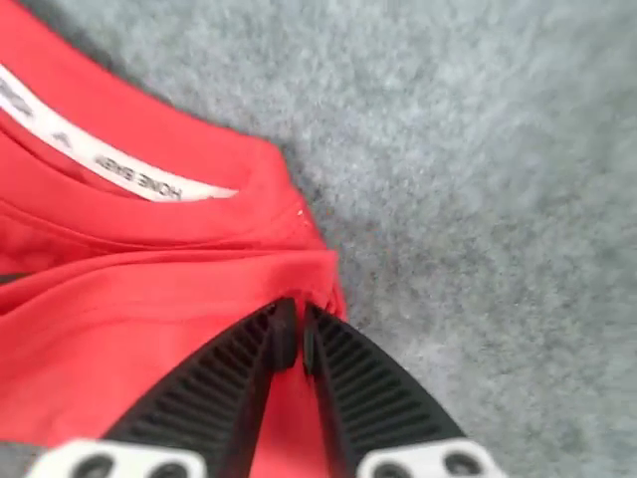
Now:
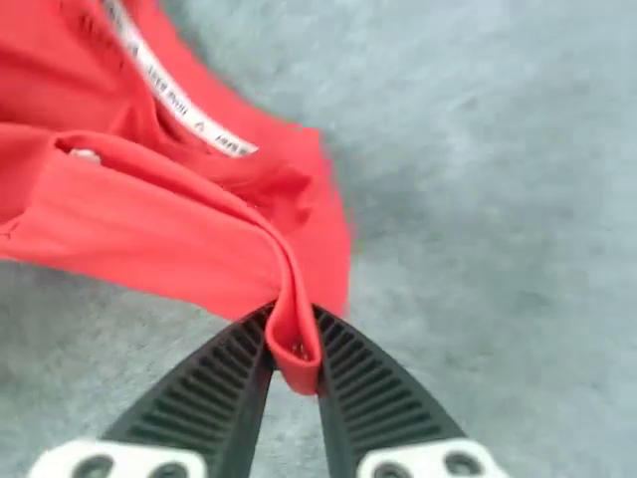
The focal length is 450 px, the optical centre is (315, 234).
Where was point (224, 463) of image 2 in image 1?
on the gripper
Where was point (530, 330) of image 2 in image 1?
out of view
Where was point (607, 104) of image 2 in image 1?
out of view
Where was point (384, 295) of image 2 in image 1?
[569, 431]
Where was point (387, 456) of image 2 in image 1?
on the gripper
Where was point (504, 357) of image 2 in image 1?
out of view
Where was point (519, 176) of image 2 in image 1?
out of view
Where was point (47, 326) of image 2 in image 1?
hidden
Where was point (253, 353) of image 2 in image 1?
on the gripper
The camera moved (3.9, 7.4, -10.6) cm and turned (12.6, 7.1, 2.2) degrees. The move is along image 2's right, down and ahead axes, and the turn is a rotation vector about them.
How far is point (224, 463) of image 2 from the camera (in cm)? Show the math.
Same point in image 1: it moves with the camera, so can't triangulate
Depth ~ 7.8 cm
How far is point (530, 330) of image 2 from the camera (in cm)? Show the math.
Same point in image 1: out of view, so can't triangulate
Depth ~ 28.9 cm
